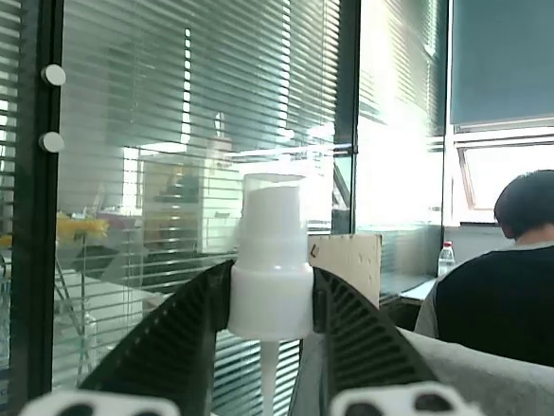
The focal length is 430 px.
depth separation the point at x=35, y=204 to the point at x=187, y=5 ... 0.243m
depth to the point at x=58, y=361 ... 0.731m
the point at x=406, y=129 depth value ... 1.859m
